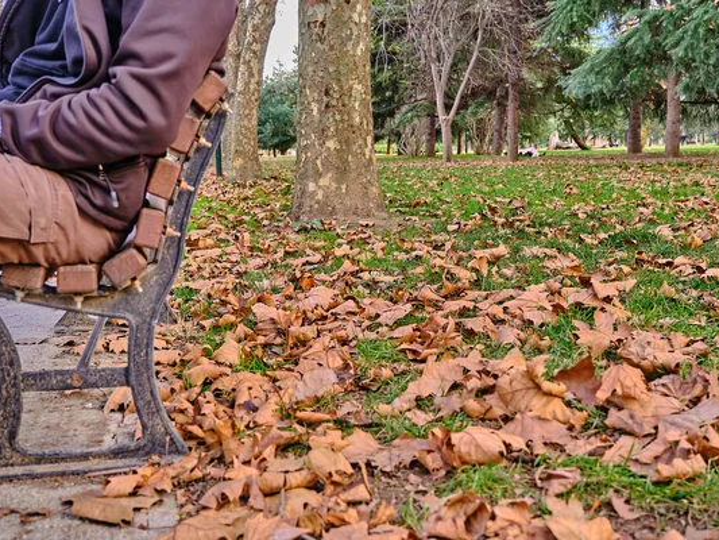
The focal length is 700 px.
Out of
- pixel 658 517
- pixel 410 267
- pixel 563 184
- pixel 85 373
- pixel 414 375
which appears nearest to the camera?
pixel 658 517

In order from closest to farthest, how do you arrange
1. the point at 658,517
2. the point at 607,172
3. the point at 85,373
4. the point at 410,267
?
the point at 658,517 → the point at 85,373 → the point at 410,267 → the point at 607,172

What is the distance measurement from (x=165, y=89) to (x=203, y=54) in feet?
0.48

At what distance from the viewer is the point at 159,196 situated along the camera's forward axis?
74.7 inches

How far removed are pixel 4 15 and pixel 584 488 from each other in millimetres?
2248

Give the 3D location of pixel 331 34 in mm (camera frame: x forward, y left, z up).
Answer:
(6179, 249, 2068)

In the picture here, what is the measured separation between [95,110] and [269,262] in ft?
10.5

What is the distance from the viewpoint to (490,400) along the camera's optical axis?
224cm

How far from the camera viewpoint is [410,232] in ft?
19.4

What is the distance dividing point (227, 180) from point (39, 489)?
1159 centimetres

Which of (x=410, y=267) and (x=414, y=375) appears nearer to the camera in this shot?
(x=414, y=375)

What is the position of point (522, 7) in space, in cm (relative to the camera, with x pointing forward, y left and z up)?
(2171, -504, 810)

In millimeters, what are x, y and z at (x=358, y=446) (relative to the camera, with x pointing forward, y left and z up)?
(2037, 4, -510)

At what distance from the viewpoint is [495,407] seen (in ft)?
7.22

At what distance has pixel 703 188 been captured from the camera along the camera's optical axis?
27.9 ft

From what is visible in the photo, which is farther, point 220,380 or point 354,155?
point 354,155

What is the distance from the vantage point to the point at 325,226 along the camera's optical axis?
6.14m

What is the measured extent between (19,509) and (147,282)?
2.19 feet

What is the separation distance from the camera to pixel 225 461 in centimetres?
205

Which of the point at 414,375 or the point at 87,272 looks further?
the point at 414,375

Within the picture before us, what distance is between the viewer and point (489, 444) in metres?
1.90

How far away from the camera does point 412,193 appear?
9532 mm

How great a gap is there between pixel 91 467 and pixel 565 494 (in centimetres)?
131
